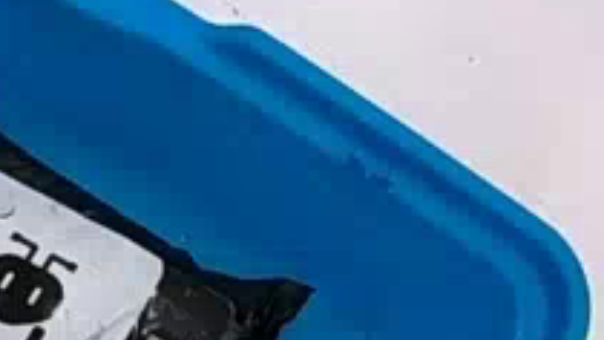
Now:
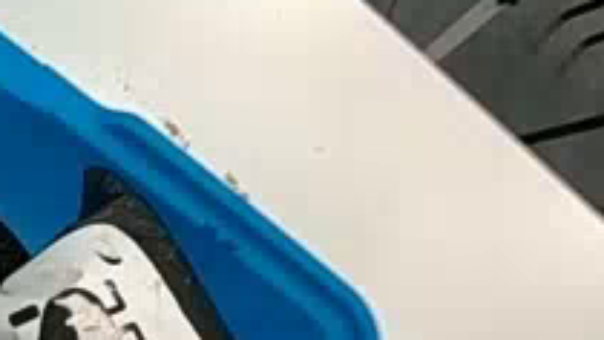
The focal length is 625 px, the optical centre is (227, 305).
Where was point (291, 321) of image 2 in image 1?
[463, 271]
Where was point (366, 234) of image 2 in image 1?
[538, 156]
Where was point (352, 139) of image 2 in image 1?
[513, 40]
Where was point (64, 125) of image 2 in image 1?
[166, 50]
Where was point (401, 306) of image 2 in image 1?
[587, 242]
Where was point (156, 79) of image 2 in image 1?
out of view
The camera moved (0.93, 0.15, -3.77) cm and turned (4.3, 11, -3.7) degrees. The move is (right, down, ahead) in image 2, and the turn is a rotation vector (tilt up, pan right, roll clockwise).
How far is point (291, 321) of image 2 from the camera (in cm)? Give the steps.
In image 1: (463, 271)
Lens distortion: small
Corrected for the turn = (463, 271) rotated by (-4.3, -11, 3.7) degrees = (334, 329)
Disparity in x = 334 - 291 = 43 px
Pixels from centre = 334 - 227 = 107 px
Depth = (focal length * move right - pixels from centre * move ahead) / disparity = (625 * 0.93 - 107 * (-3.77)) / 43 = (581.25 - (-403.39)) / 43 = 984.64 / 43 = 22.9 cm
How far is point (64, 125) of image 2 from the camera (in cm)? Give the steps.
In image 1: (166, 50)
Lens distortion: small
Corrected for the turn = (166, 50) rotated by (-4.3, -11, 3.7) degrees = (60, 88)
Disparity in y = 88 - 125 = -37 px
Pixels from centre = 88 - 305 = -217 px
Depth = (focal length * move down - pixels from centre * move ahead) / disparity = (625 * 0.15 - (-217) * (-3.77)) / (-37) = (93.75 - 818.09) / (-37) = -724.34 / (-37) = 19.6 cm
